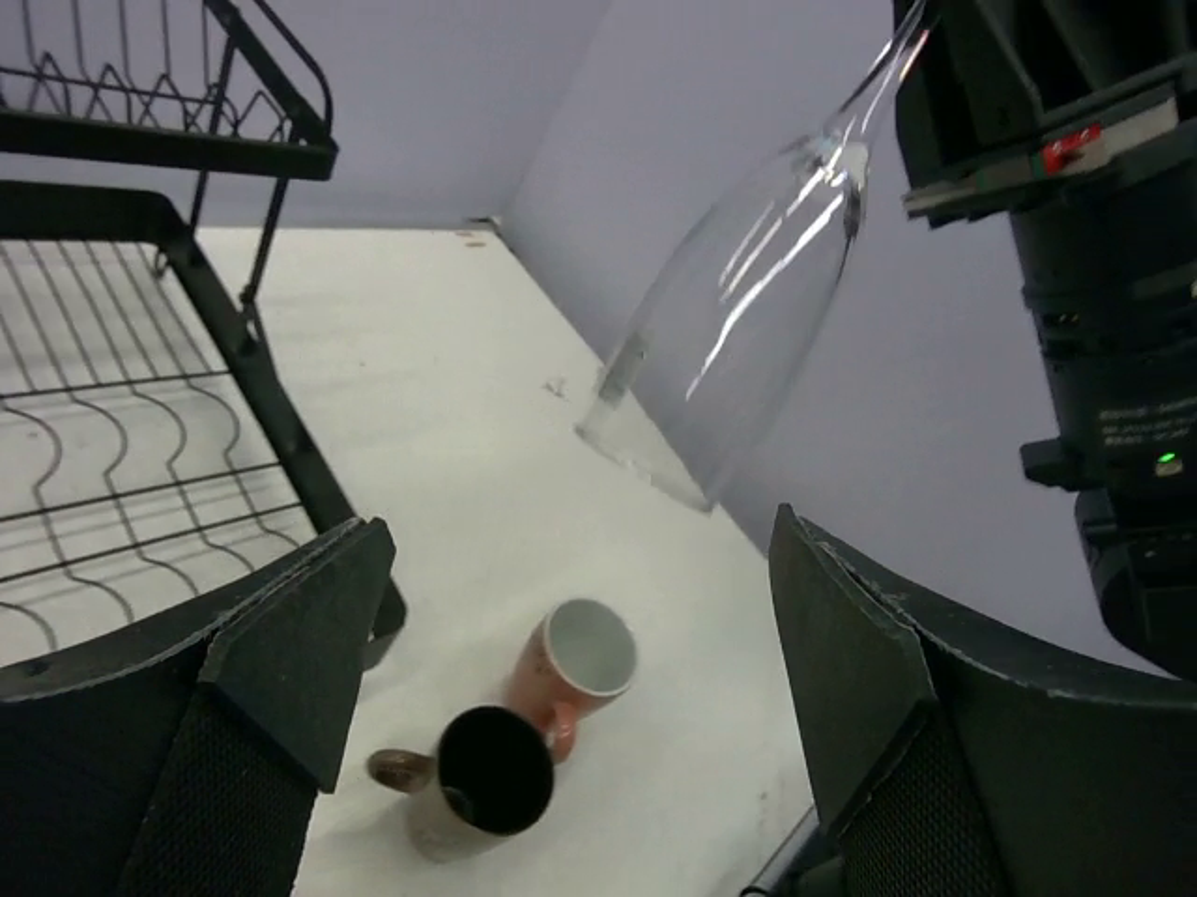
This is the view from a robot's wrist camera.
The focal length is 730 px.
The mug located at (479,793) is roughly 81 millimeters across.
